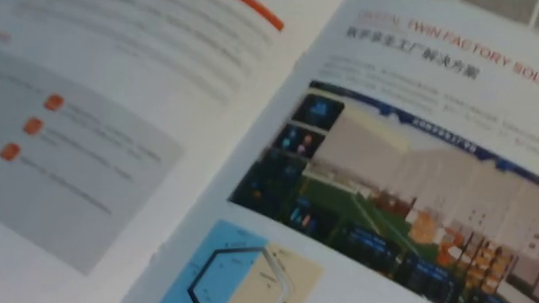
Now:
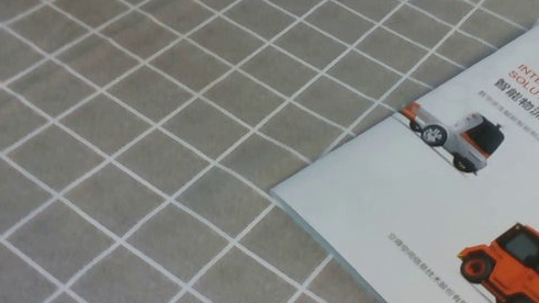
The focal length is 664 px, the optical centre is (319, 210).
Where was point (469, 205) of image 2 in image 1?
[321, 283]
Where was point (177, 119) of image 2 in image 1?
out of view
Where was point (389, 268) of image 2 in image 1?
out of view
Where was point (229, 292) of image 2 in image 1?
out of view
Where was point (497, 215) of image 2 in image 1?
[356, 287]
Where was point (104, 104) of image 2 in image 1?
out of view
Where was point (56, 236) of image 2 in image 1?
out of view
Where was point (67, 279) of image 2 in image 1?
out of view
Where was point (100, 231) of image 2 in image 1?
out of view
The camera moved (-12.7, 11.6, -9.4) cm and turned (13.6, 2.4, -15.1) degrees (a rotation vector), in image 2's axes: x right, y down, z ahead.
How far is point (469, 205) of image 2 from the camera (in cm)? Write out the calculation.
In image 1: (321, 283)
Lens distortion: small
Corrected for the turn = (321, 283) rotated by (-13.6, -2.4, 15.1) degrees = (251, 442)
Disparity in y = 442 - 205 = 237 px
Pixels from centre = 442 - 210 = 232 px
Depth = (focal length * move down - pixels from centre * move ahead) / disparity = (664 * 11.6 - 232 * (-9.4)) / 237 = (7702.4 - (-2180.8)) / 237 = 9883.2 / 237 = 41.7 cm
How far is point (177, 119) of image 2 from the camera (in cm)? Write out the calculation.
In image 1: out of view, so can't triangulate
Estimated depth ≈ 43.9 cm
